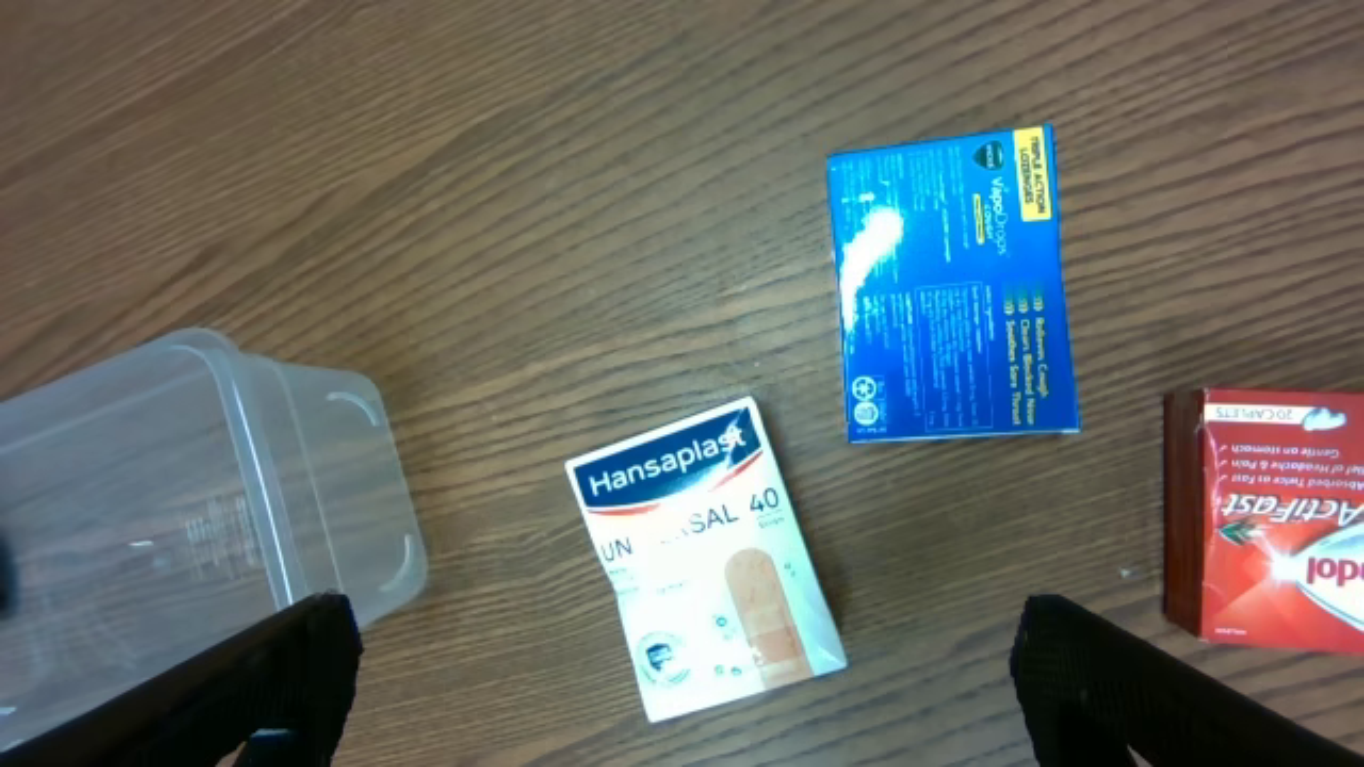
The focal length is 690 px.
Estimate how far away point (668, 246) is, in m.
0.309
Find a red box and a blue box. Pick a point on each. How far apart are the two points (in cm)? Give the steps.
Red box: pixel (1262, 446), depth: about 23.0 cm
Blue box: pixel (960, 371), depth: about 25.4 cm
Difference across the image: about 9.6 cm
Depth difference = 25.4 - 23.0 = 2.4 cm
Total distance = sqrt(difference across the image^2 + depth difference^2) = sqrt(9.6^2 + 2.4^2) = 9.9 cm
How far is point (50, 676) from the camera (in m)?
0.372
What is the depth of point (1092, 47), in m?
0.274
